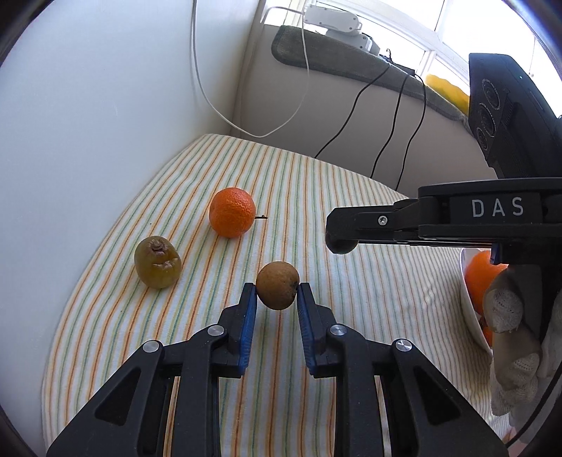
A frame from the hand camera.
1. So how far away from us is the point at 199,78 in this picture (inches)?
8.0 inches
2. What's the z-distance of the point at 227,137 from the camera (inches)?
10.8 inches
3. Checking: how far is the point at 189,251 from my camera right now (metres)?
0.152 metres
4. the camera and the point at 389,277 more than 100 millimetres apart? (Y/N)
Y
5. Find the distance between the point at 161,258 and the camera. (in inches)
4.6 inches
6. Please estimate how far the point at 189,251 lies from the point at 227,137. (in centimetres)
19.1 centimetres
